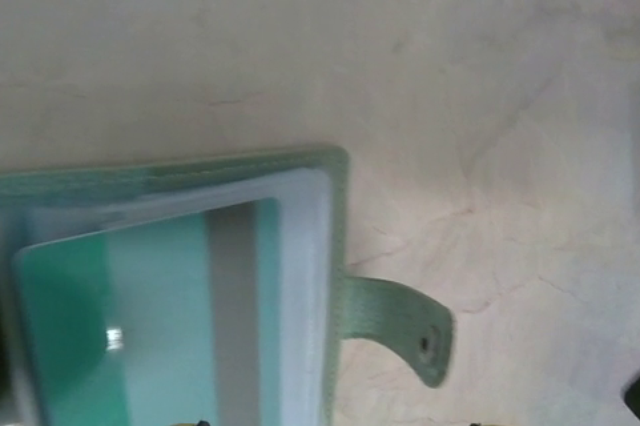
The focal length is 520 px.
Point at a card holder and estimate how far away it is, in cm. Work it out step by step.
Pixel: (173, 293)
Opposite edges: (7, 357), (452, 318)
Span in pixels = sqrt((452 - 7)^2 + (357 - 318)^2) = 447 px
Physical span: about 10.4 cm
Depth = focal length * physical span / span in pixels = 520 * 10.4 / 447 = 12.1 cm
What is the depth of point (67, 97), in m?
0.097
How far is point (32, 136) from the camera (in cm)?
9.5
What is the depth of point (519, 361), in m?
0.282
